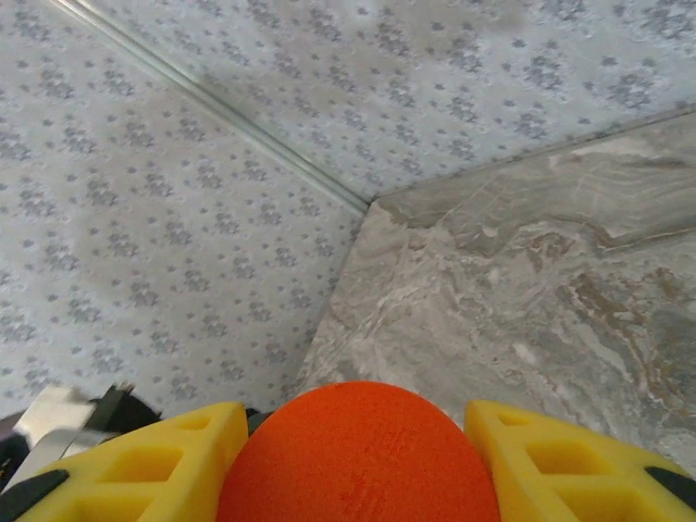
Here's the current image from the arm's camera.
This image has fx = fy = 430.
More than 10 inches between the camera and the point at <112, 237>?
yes
The point at <90, 222> vs the point at <343, 463>, which is nearer the lens?
the point at <343, 463>
Depth difference? the point at <238, 109> vs. the point at <201, 439>.
27.8 inches
What depth does the camera see the point at <71, 183> at?
25.7 inches
Tell me the distance between the camera and the point at <23, 25>.
24.8 inches
The point at <343, 463> and the point at <201, 439>: distance?
1.0 inches
